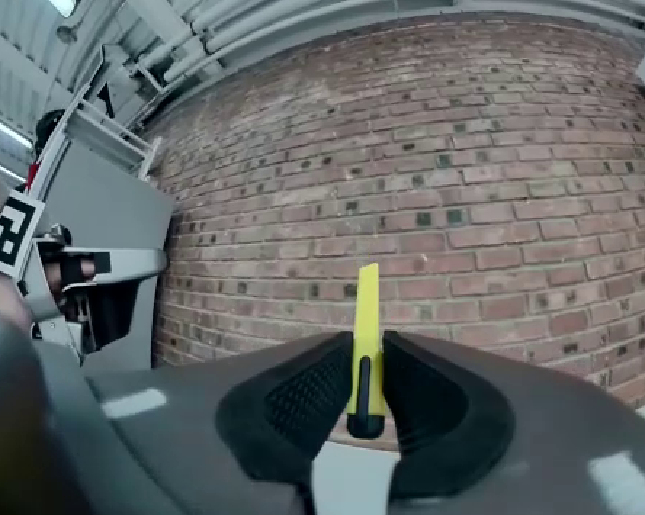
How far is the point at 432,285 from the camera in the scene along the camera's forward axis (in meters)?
0.481

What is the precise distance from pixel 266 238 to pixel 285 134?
0.429 meters

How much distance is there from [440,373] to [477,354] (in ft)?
0.071

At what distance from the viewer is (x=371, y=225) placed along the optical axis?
1.881 ft

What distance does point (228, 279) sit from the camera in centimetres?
75.1

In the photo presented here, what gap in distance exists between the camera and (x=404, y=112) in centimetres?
59.5

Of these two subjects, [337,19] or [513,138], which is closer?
[513,138]

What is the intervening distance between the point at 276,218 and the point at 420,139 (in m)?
0.519

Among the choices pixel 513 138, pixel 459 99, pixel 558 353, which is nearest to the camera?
pixel 558 353

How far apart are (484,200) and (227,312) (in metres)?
0.842

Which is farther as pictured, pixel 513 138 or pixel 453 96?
pixel 453 96

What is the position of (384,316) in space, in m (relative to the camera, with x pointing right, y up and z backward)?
(0.146, -0.148, -0.519)

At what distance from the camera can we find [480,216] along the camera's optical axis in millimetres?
453

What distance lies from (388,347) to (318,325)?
0.505m

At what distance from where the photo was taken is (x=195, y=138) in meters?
1.112

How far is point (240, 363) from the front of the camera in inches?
3.08

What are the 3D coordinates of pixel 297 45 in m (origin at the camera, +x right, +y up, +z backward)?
(-0.222, 1.258, -0.986)

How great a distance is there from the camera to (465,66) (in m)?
0.525

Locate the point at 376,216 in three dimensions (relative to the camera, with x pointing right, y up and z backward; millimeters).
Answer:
(145, 109, -570)

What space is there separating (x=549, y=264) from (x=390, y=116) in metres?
0.656

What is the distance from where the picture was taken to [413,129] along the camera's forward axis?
571 millimetres

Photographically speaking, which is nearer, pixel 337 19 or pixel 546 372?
pixel 546 372

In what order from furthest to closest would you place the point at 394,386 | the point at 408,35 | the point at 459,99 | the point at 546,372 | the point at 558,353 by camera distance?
the point at 408,35
the point at 459,99
the point at 558,353
the point at 394,386
the point at 546,372
